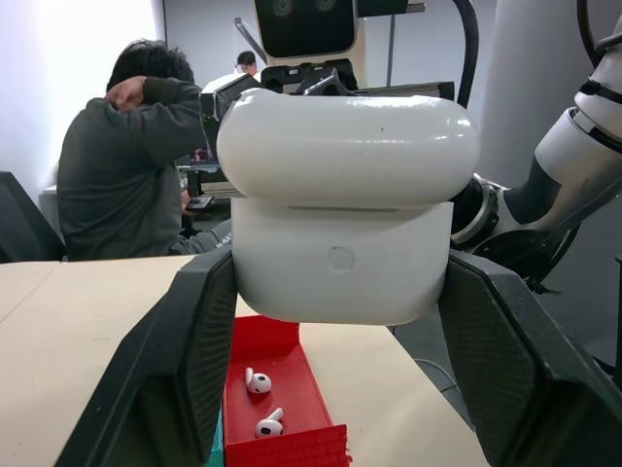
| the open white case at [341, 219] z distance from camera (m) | 0.084 |
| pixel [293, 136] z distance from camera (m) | 0.074 |
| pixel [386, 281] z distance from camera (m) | 0.086 |
